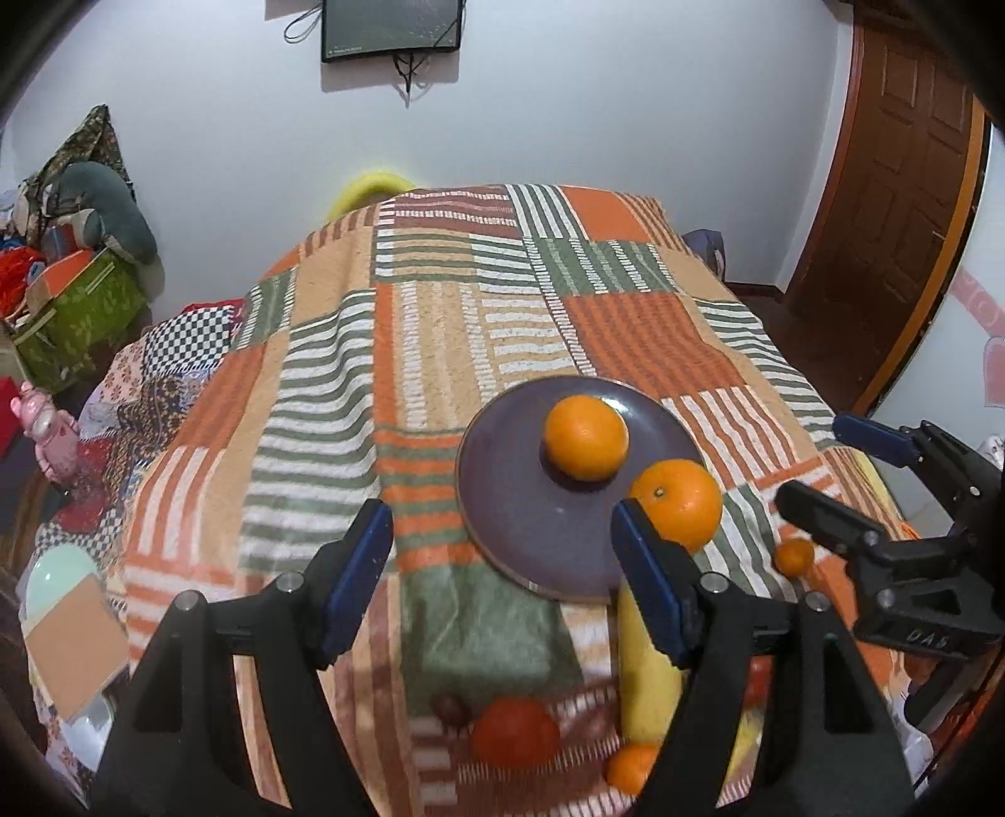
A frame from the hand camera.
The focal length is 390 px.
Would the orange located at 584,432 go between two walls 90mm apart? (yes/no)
Yes
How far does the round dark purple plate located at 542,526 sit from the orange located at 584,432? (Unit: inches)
2.8in
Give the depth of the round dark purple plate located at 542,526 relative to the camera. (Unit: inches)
10.1in
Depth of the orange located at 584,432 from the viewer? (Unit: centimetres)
25.6cm
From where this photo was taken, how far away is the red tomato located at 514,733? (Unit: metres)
0.139m
